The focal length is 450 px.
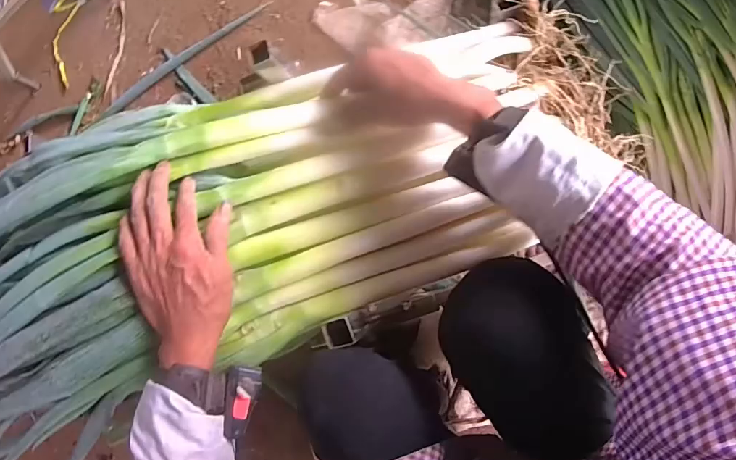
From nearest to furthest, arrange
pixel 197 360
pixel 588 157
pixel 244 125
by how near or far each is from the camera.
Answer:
pixel 588 157 < pixel 197 360 < pixel 244 125

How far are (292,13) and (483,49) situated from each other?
59.6cm

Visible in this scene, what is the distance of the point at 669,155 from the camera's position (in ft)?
2.08

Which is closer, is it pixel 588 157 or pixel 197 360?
pixel 588 157

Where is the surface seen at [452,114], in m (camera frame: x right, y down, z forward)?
(0.067, -0.092, 0.344)

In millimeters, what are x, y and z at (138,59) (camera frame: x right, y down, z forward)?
(-611, -417, 989)

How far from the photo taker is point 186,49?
0.93 m

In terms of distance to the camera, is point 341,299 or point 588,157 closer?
point 588,157

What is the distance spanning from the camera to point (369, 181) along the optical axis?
0.43 m

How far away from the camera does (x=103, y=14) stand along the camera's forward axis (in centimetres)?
102.1

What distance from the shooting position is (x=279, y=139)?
1.397 feet

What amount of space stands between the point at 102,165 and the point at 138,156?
4.2 cm

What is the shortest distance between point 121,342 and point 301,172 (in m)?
0.25

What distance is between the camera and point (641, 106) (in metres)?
0.66

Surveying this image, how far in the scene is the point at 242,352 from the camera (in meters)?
0.41

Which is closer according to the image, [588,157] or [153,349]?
[588,157]

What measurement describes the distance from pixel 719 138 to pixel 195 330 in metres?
0.80

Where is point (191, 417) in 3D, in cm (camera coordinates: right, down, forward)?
(-13.9, 15.0, 30.9)

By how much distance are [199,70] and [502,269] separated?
2.809 feet

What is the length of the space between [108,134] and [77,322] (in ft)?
0.71

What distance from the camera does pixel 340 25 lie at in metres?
0.86

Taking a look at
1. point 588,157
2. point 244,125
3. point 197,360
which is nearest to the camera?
point 588,157

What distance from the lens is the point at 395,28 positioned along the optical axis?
82.0 centimetres
